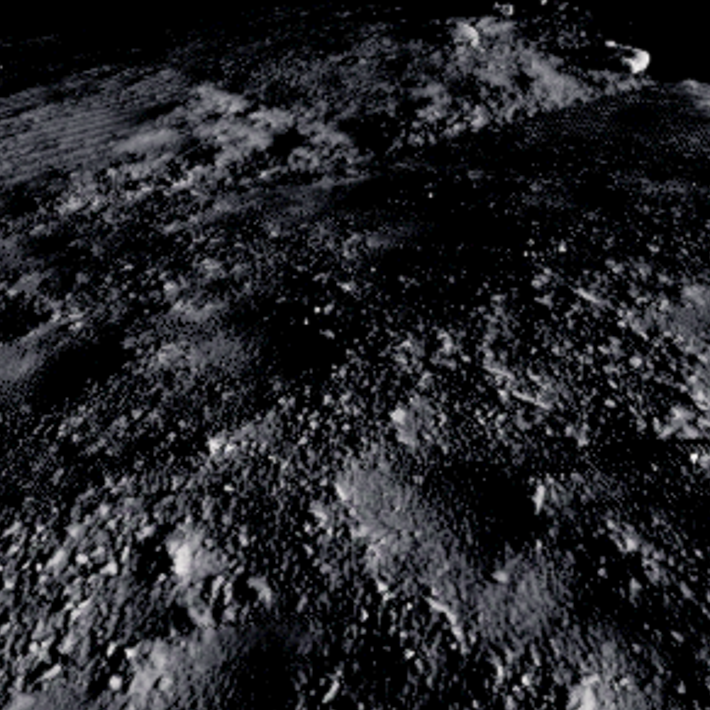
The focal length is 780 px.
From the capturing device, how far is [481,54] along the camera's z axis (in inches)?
468

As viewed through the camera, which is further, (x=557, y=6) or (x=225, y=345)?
(x=557, y=6)

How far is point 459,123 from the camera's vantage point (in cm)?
949

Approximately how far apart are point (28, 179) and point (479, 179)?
4.31m

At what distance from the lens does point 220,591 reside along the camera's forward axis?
2.36 metres

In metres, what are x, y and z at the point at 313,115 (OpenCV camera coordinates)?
(-0.54, -3.08, 9.71)

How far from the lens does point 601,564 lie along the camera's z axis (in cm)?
245

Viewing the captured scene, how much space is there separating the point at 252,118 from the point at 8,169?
304 centimetres

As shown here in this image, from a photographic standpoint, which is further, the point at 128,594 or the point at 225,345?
the point at 225,345

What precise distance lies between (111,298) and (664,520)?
3.17 metres

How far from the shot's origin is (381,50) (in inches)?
480

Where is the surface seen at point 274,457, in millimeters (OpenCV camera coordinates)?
(-303, 365, 2914)

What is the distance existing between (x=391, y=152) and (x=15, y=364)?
5781 millimetres

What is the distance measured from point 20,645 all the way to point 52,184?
5.83 meters

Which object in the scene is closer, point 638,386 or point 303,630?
point 303,630

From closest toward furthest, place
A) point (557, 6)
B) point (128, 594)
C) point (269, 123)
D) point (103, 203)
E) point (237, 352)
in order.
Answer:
point (128, 594) → point (237, 352) → point (103, 203) → point (269, 123) → point (557, 6)

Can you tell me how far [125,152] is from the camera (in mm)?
7939

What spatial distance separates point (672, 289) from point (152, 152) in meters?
5.69

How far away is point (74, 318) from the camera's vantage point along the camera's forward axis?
13.9ft

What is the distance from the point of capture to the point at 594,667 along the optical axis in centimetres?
214

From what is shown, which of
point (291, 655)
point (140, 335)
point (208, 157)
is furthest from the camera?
point (208, 157)

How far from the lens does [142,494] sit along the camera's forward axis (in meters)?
2.73

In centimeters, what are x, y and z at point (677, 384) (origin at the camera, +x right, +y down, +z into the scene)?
(134, 11, 334)
